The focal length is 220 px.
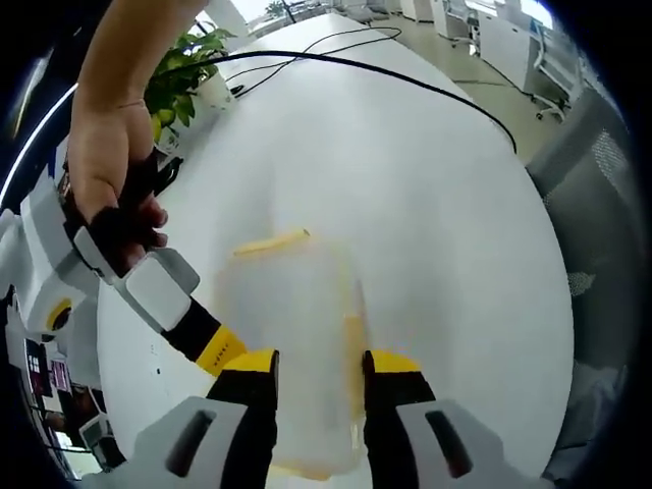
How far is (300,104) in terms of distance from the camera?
318 millimetres

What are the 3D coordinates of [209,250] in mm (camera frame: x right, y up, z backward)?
(-156, 4, -271)

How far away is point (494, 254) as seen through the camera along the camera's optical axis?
0.504 ft

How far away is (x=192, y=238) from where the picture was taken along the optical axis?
0.965 feet

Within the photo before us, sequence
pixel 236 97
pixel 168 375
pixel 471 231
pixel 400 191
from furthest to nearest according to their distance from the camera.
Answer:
pixel 236 97 → pixel 168 375 → pixel 400 191 → pixel 471 231

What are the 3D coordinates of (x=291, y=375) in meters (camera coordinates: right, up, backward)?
(-0.029, -0.118, -0.183)

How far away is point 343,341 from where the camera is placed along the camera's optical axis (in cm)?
17.9

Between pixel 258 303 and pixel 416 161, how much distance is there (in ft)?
0.765

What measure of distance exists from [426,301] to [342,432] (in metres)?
0.145

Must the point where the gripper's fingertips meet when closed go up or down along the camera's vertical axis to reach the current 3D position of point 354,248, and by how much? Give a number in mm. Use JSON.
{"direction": "up", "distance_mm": 55}

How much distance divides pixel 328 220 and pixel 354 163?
7.8cm

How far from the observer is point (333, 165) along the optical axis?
244 mm

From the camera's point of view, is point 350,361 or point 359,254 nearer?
point 350,361

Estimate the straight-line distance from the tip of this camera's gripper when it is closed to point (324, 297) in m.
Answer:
0.074

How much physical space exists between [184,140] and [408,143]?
0.533 m

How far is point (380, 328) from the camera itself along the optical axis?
0.173 m

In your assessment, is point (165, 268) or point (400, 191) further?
point (400, 191)

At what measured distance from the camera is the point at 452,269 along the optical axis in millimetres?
166

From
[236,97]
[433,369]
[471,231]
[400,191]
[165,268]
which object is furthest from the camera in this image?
[236,97]

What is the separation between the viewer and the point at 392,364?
86mm

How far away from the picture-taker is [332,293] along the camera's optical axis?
7.73 inches

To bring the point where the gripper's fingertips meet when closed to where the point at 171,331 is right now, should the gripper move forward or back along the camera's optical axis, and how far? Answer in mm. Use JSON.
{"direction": "back", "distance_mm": 50}

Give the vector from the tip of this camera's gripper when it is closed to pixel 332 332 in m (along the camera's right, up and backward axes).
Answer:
(0.012, -0.021, -0.060)

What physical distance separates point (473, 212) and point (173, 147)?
673mm

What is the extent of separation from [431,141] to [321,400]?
0.307m

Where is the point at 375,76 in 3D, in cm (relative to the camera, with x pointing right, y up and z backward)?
(9.8, 32.2, -28.8)

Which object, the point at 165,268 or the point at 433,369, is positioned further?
the point at 433,369
